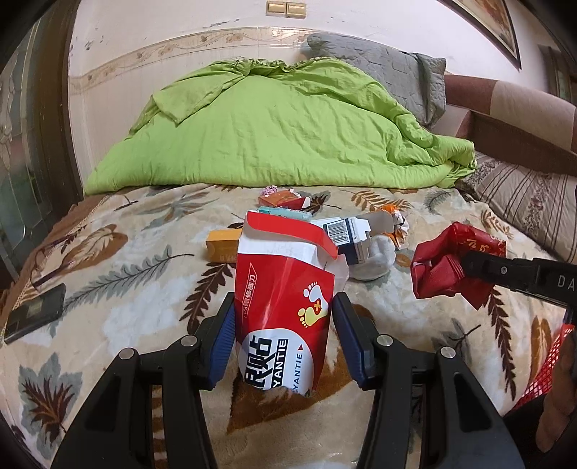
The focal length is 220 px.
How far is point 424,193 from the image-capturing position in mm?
545

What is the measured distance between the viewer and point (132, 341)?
0.535ft

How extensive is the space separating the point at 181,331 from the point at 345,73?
2.852ft

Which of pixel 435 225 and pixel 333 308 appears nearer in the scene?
pixel 333 308

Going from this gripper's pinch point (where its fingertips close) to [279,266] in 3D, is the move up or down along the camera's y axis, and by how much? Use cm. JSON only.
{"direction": "up", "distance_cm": 2.3}

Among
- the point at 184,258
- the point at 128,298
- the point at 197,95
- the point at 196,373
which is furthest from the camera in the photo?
the point at 197,95

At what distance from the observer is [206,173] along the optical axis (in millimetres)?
489

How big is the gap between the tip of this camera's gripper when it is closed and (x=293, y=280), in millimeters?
35

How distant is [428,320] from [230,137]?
551 mm

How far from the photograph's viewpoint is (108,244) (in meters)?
0.293

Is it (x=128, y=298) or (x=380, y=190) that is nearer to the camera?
(x=128, y=298)

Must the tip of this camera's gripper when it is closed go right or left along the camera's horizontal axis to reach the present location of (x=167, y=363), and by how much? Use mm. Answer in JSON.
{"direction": "left", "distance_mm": 41}

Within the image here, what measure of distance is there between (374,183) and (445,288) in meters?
0.459

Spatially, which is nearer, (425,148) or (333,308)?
(333,308)

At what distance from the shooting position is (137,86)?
2.038ft

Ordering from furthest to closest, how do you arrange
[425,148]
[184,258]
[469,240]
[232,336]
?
[425,148], [184,258], [469,240], [232,336]

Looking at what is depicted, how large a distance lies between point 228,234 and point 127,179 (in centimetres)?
43.7

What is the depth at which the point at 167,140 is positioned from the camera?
18.79 inches

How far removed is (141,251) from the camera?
0.953 feet

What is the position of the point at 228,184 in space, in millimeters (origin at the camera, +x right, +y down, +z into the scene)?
(-141, -134, 510)

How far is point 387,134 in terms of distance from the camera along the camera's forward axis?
24.58 inches

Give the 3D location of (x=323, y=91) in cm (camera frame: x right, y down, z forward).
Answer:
(12.7, -52.3, 64.6)

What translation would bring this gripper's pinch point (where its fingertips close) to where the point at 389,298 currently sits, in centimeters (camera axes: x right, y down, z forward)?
(11.9, 3.2, 10.3)

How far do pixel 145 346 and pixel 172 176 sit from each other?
0.433 metres

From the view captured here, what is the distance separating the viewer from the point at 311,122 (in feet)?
1.896

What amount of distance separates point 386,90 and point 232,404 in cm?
102.9

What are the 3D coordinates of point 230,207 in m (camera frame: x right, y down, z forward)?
(-0.106, -0.062, 0.405)
